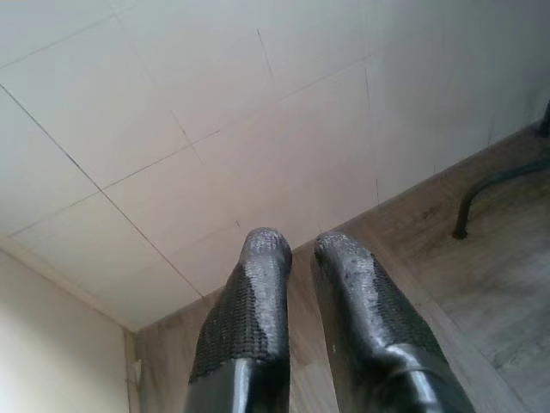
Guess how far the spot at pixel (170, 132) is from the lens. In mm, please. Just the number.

665

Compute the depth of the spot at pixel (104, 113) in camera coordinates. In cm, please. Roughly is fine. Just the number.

59

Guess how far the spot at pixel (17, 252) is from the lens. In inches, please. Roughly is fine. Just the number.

26

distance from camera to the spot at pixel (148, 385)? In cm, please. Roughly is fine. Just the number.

87

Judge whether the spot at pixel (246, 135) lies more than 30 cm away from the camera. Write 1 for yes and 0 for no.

1

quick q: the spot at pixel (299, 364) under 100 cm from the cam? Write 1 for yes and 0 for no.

1

